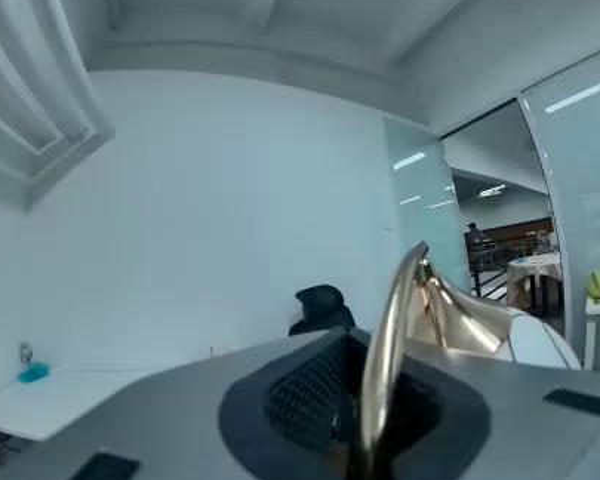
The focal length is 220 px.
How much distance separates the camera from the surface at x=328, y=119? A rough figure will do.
The image puts the surface at x=328, y=119 at a depth of 5 feet.

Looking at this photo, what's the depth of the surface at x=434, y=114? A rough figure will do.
The distance from the camera to the surface at x=434, y=114 comes out to 6 feet.

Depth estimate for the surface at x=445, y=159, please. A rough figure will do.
In this image, the depth of the surface at x=445, y=159 is roughly 6 feet.

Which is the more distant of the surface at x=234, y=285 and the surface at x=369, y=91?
Of the surface at x=234, y=285 and the surface at x=369, y=91, the more remote from the camera is the surface at x=369, y=91.

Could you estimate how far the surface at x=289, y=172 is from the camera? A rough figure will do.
The z-distance from the camera to the surface at x=289, y=172 is 4 feet.

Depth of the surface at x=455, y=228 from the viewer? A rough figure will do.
From where the picture was taken, the surface at x=455, y=228 is about 6 feet away.

